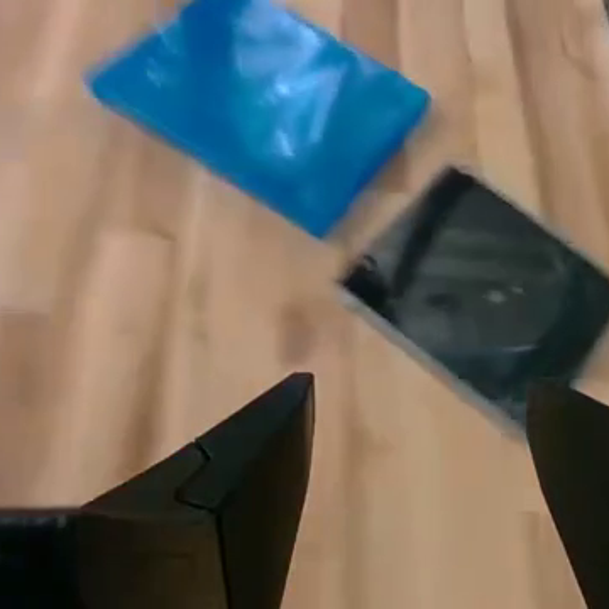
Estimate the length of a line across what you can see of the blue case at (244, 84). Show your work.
Real span: about 17.1 cm
Opposite edges: (159, 31), (378, 169)
Apparent span = sqrt((378 - 159)^2 + (169 - 31)^2) = 259 px
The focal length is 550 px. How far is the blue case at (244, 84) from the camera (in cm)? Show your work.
Depth = focal length * real span / apparent span = 550 * 17.1 / 259 = 36.3 cm
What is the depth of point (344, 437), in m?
0.282
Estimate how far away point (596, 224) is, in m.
0.374
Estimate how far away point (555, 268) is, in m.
0.350
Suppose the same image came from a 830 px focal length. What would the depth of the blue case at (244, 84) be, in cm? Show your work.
Depth = focal length * real span / apparent span = 830 * 17.1 / 259 = 54.8 cm
